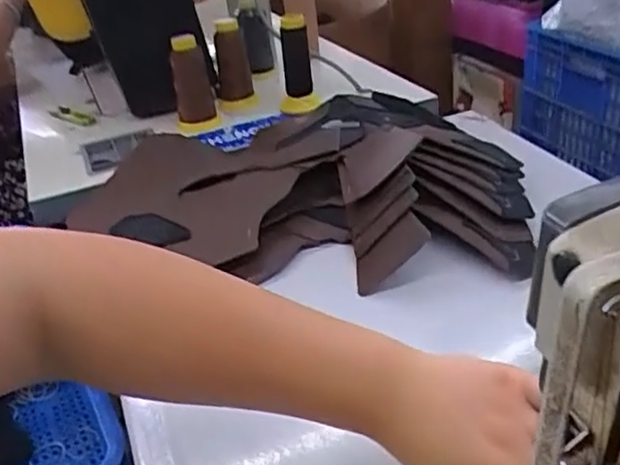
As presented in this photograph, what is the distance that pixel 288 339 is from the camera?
36.6 cm

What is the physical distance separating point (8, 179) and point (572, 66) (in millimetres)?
1148

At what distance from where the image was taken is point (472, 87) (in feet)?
6.310

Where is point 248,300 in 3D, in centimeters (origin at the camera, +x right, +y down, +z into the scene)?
(-3.4, 3.7, 36.4)

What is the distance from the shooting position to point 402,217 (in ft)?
1.949

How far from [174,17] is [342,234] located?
1.204ft

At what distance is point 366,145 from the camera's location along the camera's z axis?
0.693 meters

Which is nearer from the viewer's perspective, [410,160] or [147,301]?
[147,301]

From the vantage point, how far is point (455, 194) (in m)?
0.616

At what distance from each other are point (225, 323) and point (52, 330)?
0.284ft

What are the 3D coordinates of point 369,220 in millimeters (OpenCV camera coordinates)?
(55, -11, 613)

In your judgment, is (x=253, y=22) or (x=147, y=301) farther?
(x=253, y=22)

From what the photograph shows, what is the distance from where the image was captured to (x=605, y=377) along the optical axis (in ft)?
0.752

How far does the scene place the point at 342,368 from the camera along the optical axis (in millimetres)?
370

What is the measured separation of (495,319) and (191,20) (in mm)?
515

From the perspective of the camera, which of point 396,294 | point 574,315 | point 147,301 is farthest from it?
point 396,294

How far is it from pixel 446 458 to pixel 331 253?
28.2 cm

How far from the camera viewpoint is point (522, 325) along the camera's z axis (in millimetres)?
566

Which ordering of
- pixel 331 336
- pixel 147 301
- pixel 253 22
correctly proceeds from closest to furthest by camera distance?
1. pixel 147 301
2. pixel 331 336
3. pixel 253 22

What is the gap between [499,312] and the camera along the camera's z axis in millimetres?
565

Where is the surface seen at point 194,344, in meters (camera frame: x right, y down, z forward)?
(-0.061, 0.059, 0.347)

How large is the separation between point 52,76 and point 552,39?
1.024m

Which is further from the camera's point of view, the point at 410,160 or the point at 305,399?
the point at 410,160
